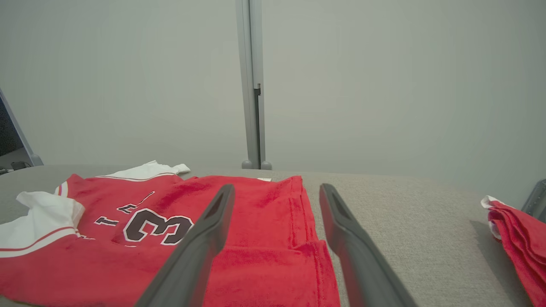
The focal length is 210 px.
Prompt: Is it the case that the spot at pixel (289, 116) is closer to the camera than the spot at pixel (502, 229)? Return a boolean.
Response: false

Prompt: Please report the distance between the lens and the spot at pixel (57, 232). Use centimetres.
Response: 22.0

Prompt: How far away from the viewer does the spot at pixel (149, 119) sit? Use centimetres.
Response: 74.2

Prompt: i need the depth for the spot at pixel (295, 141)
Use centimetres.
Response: 71.0

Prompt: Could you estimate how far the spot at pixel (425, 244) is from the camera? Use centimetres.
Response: 24.5

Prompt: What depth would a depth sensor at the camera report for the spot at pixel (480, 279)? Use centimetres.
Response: 20.4

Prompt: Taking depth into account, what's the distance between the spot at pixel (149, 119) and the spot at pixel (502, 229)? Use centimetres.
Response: 89.7

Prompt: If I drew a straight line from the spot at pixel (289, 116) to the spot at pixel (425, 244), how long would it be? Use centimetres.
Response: 52.0

